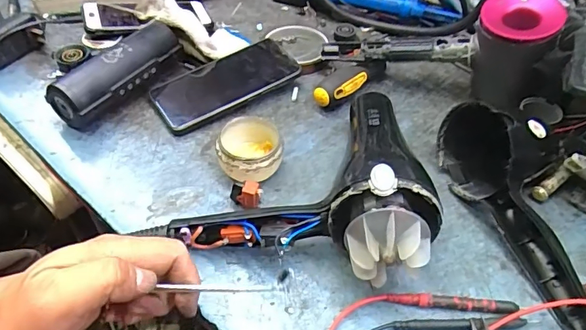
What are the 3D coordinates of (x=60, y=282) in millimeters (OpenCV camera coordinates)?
(-135, 68, 266)

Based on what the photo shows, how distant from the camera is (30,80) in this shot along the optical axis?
54.0cm

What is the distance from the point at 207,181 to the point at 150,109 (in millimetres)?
129

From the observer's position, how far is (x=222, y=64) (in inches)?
21.51

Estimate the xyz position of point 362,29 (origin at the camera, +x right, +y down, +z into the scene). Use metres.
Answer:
(0.092, -0.180, 0.609)

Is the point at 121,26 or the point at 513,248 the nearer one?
the point at 513,248

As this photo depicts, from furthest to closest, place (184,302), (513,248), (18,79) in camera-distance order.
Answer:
1. (18,79)
2. (513,248)
3. (184,302)

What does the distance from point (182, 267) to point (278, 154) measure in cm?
15.2

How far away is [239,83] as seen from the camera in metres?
0.52

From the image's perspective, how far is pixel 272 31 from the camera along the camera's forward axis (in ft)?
2.02

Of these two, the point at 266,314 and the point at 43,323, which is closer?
the point at 43,323

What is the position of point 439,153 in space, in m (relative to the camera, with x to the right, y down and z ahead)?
(0.145, -0.011, 0.455)

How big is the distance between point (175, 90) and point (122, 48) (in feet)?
0.23

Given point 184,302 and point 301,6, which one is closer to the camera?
point 184,302

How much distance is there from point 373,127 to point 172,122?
0.704ft

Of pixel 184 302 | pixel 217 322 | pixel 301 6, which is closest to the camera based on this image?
pixel 184 302

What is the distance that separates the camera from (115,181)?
44.2 centimetres

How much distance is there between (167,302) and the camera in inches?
13.01

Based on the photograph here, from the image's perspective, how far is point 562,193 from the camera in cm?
44.0

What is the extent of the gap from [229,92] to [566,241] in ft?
1.19

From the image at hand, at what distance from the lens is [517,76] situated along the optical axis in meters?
0.48

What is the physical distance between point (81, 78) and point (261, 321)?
0.32 meters

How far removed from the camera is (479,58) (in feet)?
1.61
